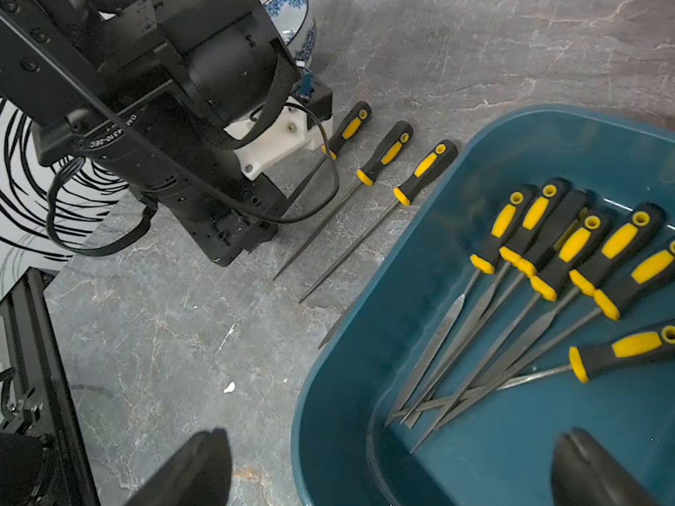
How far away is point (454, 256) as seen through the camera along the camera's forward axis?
0.968 feet

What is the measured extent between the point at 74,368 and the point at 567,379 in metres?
0.490

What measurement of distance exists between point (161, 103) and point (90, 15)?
4.9 centimetres

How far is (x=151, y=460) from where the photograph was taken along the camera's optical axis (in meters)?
0.400

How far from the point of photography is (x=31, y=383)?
545 millimetres

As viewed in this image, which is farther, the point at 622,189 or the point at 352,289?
the point at 352,289

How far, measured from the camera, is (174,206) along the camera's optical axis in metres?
0.305

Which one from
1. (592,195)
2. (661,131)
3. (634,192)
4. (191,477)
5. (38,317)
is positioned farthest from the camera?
(38,317)

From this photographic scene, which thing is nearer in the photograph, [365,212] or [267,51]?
[267,51]

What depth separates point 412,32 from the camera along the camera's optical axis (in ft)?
1.462

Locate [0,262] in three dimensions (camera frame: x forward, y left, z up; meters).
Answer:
(0.660, 0.447, -0.007)

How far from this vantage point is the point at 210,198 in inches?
12.07

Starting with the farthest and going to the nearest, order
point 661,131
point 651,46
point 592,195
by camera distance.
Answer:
point 651,46, point 592,195, point 661,131

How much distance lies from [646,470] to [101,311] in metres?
0.526

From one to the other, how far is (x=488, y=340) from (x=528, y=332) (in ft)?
0.084

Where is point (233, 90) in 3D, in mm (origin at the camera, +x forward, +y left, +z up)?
(242, 56, 83)

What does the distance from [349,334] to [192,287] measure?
0.824 feet

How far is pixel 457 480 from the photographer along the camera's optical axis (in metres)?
0.256

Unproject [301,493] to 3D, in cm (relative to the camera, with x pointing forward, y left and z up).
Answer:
(23.7, 1.6, -10.9)

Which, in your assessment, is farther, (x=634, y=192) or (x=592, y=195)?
(x=592, y=195)

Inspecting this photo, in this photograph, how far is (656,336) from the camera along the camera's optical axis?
211 mm

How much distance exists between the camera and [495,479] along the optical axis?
244 mm

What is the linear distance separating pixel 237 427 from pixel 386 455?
5.22 inches
